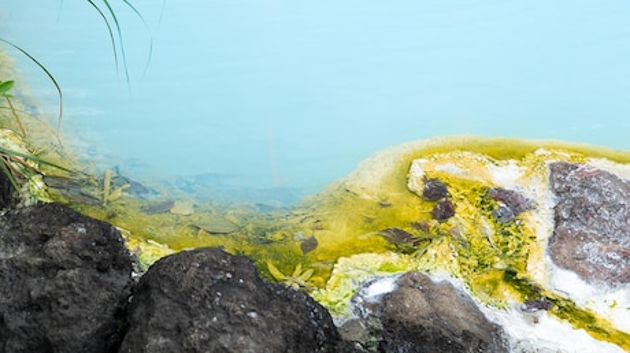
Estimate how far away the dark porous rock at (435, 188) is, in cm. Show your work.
Edges: (421, 193), (449, 193)
Real span ≈ 8.6 cm
Apparent span = 449 - 421 = 28 px
Focal length ≈ 790 px
Depth = focal length · real span / apparent span = 790 · 8.6 / 28 = 242.6 cm
